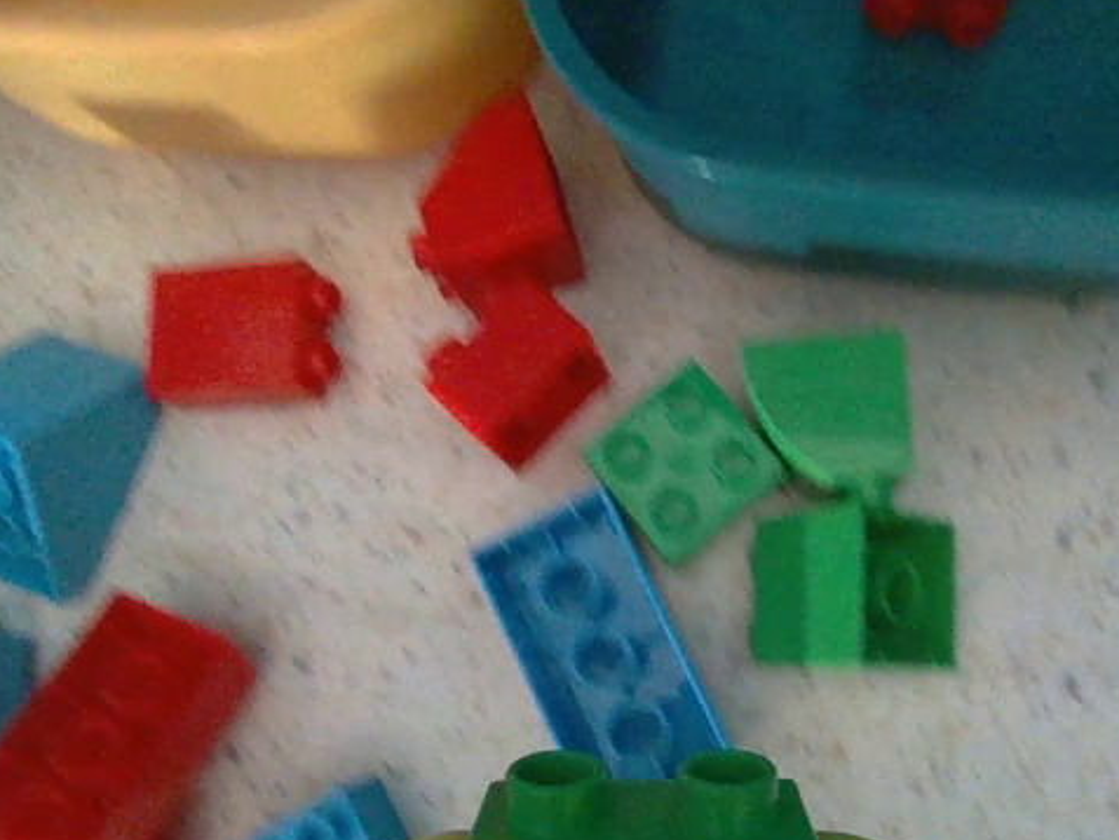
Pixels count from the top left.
Is it true that the red lego at pixel column 238, row 329 is anywhere but the right half of the image?
yes
Placing cropped thumbnails of the red lego at pixel column 238, row 329 and the long blue brick at pixel column 608, row 665 side by side in their original left-to-right order, which would be at the right end, the red lego at pixel column 238, row 329 or the long blue brick at pixel column 608, row 665?
the long blue brick
If a banner gradually covered the image from the top down, which of the long blue brick at pixel column 608, row 665 or the red lego at pixel column 238, row 329 would be hidden first?
the red lego
